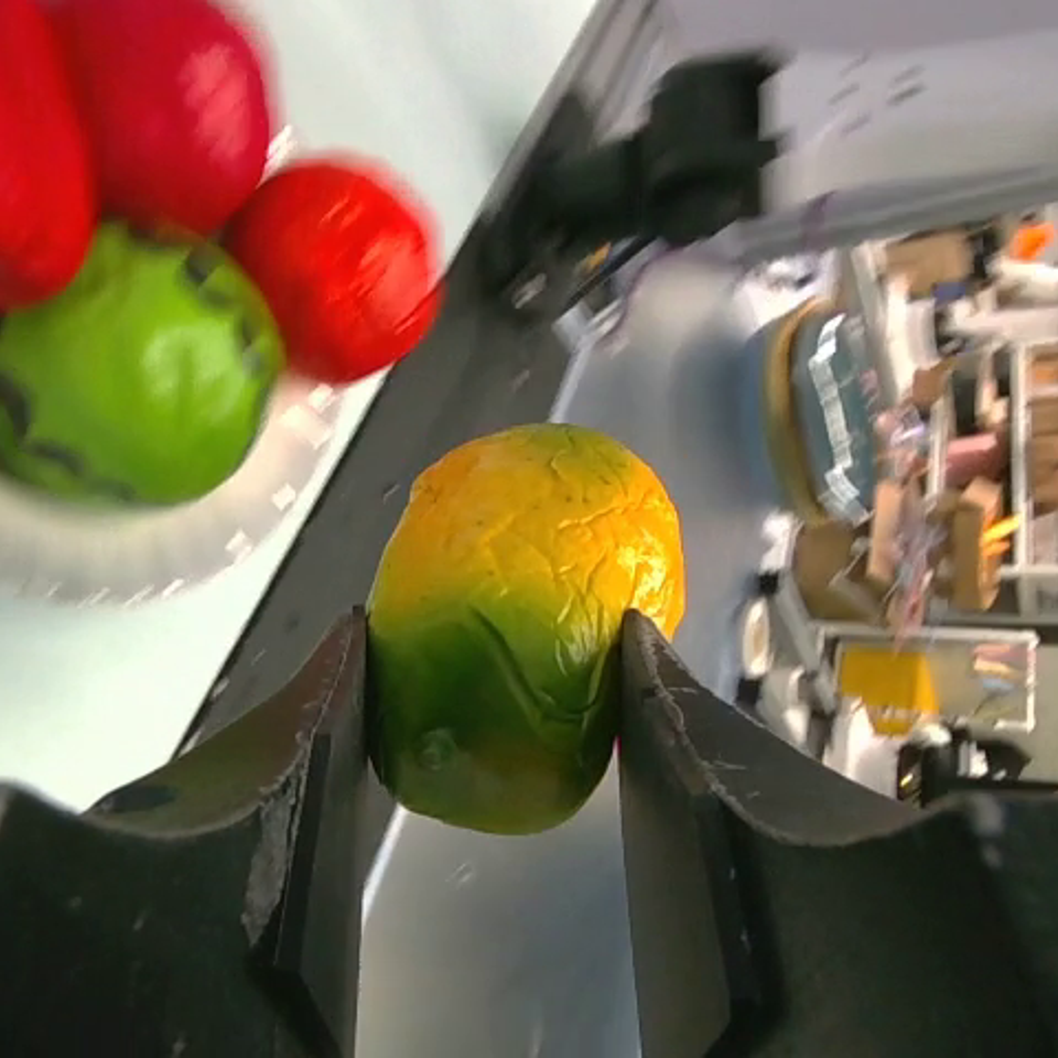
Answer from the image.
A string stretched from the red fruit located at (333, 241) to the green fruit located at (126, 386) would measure 9 centimetres.
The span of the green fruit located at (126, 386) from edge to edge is 8 centimetres.
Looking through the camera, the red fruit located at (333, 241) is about 27 centimetres away.
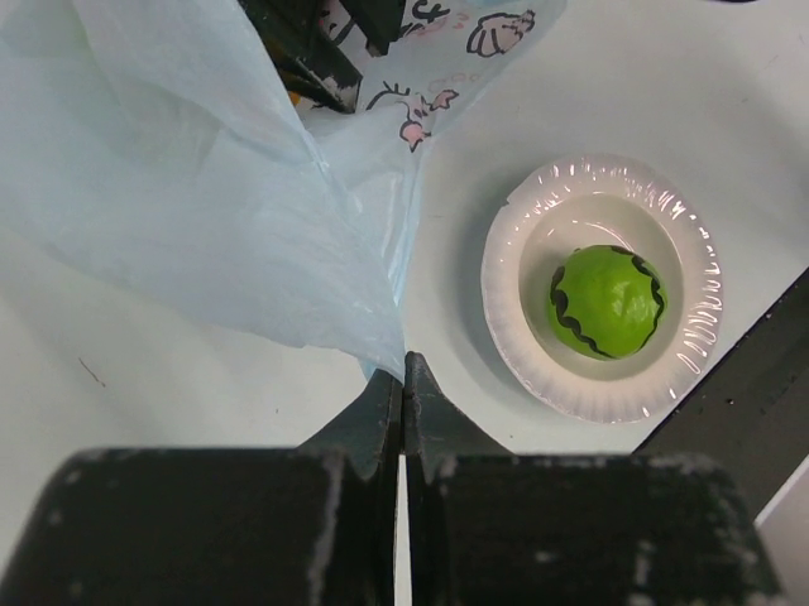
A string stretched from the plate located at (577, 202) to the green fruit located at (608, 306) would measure 11 centimetres.
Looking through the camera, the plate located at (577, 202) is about 39 centimetres away.
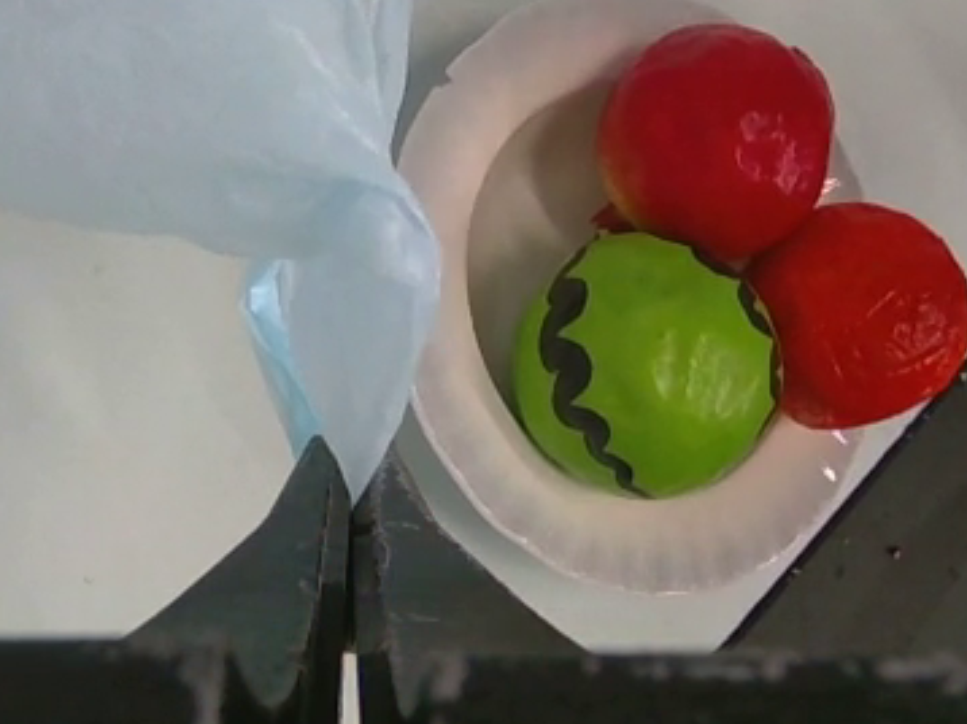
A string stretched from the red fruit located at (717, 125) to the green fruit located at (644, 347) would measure 8 centimetres.
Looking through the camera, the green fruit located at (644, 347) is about 30 centimetres away.
